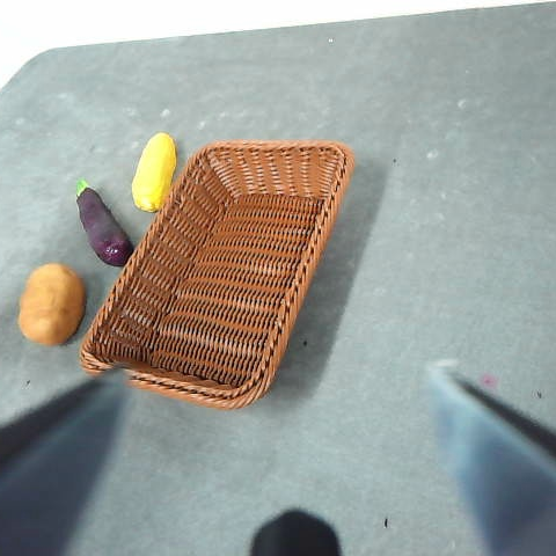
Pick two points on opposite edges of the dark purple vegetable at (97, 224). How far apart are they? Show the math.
Physical span ≈ 3.6 cm
Edge pixels: (87, 232), (112, 215)
Span in the image = √((112 − 87)² + (232 − 215)²) = 30 px
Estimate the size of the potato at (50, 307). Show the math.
Physical span ≈ 9.3 cm
Edge pixels: (39, 343), (65, 265)
Span in the image = √((65 − 39)² + (343 − 265)²) = 82 px
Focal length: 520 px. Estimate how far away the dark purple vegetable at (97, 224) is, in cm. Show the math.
Depth = focal length × physical span ÷ span in the image = 520 × 3.6 ÷ 30 = 62.4 cm
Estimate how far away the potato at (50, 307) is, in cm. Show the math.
Depth = focal length × physical span ÷ span in the image = 520 × 9.3 ÷ 82 = 59.0 cm
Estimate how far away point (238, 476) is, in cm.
42.7
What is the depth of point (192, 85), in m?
0.797
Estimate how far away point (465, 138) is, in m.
0.566
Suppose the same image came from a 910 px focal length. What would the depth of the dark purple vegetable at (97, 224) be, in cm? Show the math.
Depth = focal length × physical span ÷ span in the image = 910 × 3.6 ÷ 30 = 109.2 cm
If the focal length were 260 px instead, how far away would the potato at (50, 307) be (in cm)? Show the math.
Depth = focal length × physical span ÷ span in the image = 260 × 9.3 ÷ 82 = 29.5 cm
